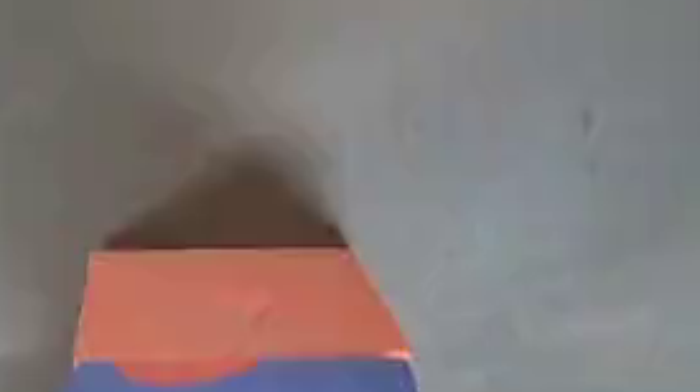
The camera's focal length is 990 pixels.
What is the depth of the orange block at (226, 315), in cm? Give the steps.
True size ≈ 6.0 cm
Edge pixels: (82, 318), (389, 313)
Apparent size = √((389 − 82)² + (318 − 313)²) = 307 px
Depth = focal length × true size / apparent size = 990 × 6.0 / 307 = 19.3 cm
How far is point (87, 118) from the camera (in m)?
0.223
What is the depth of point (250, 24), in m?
0.221
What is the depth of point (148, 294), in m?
0.199
